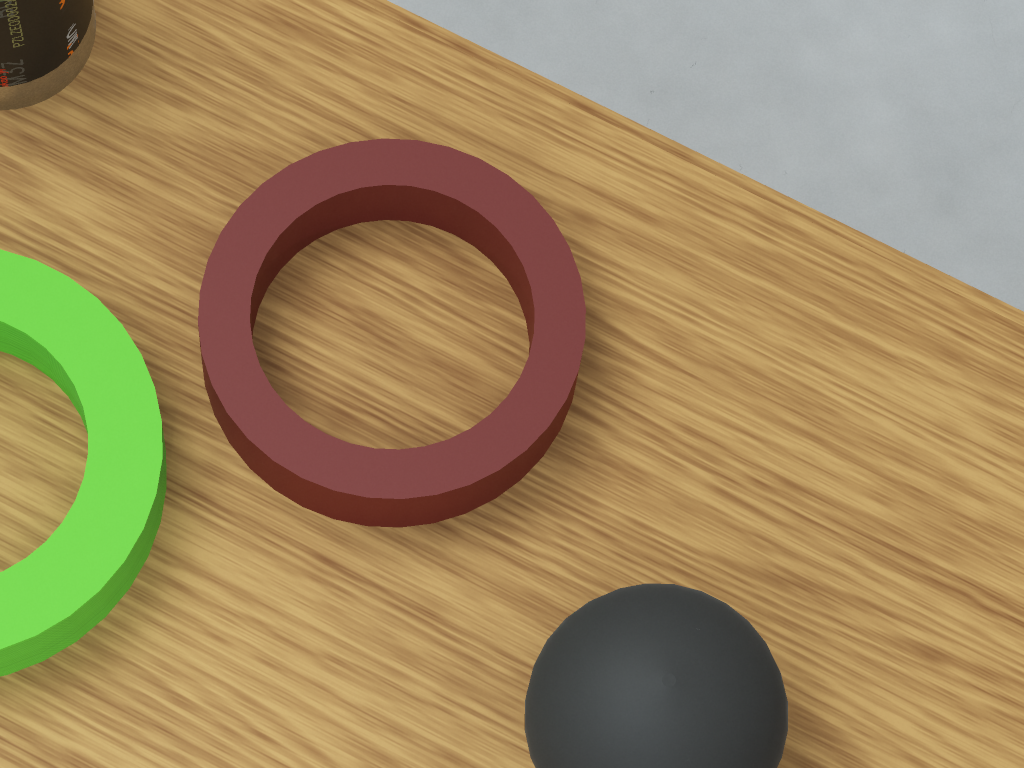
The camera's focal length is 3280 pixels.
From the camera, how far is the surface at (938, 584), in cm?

Approximately 88.2 cm.

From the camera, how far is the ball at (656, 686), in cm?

79.9 cm or so.

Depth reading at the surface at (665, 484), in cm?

88.8 cm or so.

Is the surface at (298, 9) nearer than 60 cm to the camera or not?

No

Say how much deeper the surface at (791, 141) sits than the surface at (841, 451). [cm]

The surface at (791, 141) sits 38.3 cm further back.

